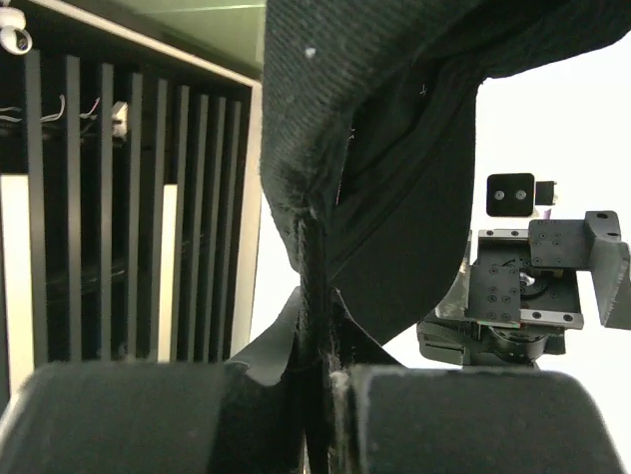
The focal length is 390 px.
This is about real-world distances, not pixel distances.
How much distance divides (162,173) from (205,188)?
473mm

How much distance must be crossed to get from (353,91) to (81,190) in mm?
2021

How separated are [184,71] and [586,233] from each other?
74.19 inches

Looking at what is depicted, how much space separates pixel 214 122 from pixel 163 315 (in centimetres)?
121.9

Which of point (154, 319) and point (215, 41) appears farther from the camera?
point (154, 319)

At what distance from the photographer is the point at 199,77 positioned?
1.89 meters

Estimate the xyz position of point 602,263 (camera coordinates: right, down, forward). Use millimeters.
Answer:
(188, 17, 251)

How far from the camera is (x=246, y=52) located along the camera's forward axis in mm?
1491

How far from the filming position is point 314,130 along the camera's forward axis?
0.08m

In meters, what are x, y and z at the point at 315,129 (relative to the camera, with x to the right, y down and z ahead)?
(0.000, -0.022, 0.082)

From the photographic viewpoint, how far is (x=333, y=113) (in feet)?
0.26

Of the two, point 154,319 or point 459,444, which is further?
point 154,319

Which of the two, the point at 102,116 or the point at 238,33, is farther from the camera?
the point at 102,116

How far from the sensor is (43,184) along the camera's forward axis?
5.326ft

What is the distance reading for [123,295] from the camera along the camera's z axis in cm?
210.2

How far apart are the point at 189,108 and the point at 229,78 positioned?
0.47 meters

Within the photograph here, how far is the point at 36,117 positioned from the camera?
59.52 inches

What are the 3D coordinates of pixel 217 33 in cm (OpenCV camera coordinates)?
(-32.9, -67.9, 130.6)

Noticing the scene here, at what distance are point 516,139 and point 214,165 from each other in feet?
6.87

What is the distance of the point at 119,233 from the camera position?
2.03m

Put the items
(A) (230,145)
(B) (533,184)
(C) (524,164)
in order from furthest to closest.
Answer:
1. (A) (230,145)
2. (C) (524,164)
3. (B) (533,184)

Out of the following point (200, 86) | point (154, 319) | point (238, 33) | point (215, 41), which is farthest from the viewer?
point (154, 319)

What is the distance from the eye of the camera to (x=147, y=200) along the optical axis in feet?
6.90
